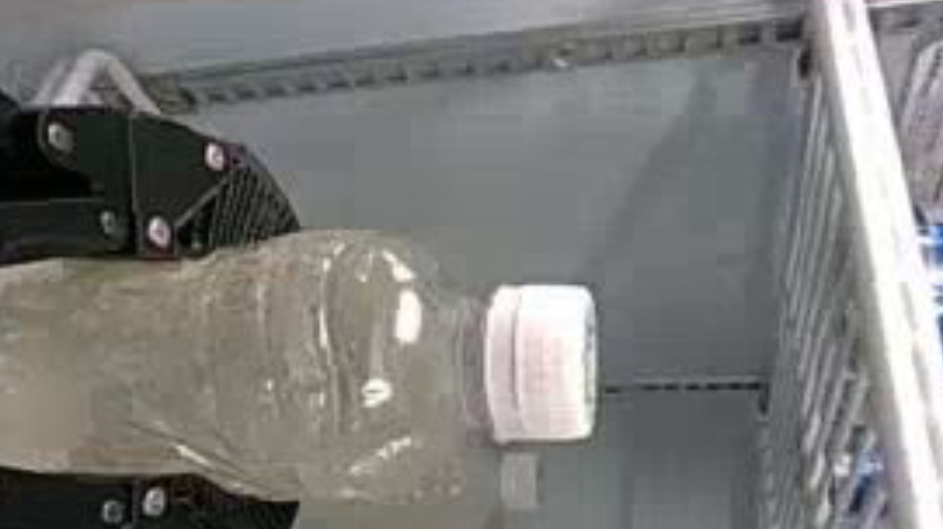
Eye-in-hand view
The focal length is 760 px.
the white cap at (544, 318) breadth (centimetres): 2.1
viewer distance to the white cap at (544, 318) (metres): 0.138
